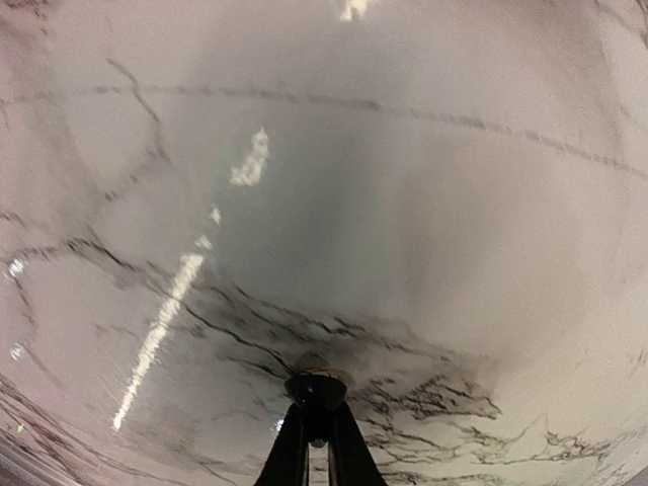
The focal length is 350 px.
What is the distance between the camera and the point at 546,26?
1.81 inches

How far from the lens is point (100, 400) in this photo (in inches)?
3.85

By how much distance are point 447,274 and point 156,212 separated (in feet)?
0.201

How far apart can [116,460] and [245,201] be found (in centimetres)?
14.6

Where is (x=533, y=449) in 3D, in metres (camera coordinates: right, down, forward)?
(0.094, 0.090, 0.112)

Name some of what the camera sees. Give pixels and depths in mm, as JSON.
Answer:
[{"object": "black earbud", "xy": [317, 386], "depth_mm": 83}]

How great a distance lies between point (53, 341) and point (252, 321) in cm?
7.0

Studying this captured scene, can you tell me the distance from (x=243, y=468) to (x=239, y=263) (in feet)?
0.308

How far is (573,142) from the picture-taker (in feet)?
0.183

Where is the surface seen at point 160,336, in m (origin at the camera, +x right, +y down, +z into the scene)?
(-0.039, 0.024, 0.081)

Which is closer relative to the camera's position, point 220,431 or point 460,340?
point 460,340

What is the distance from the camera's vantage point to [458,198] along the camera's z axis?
0.205ft

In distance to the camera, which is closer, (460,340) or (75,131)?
(75,131)

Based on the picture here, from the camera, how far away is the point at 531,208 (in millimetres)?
63

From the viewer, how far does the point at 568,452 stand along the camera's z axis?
4.67 inches

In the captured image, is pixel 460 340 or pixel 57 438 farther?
pixel 57 438

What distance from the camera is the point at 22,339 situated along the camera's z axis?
8.7 cm

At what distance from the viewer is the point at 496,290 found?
0.237ft
